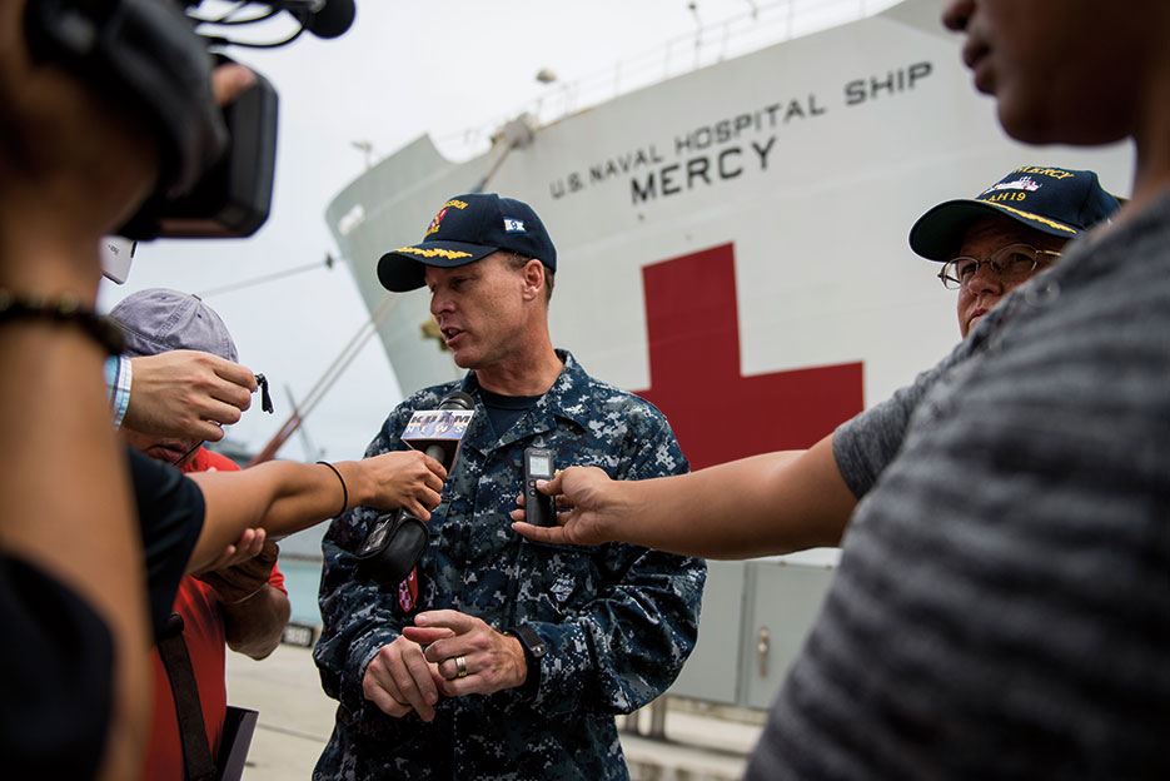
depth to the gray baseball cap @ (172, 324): 1.34 m.
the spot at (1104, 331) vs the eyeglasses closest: The spot at (1104, 331).
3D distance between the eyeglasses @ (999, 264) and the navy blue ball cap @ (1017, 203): 0.08 m.
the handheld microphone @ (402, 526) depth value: 1.17 m.
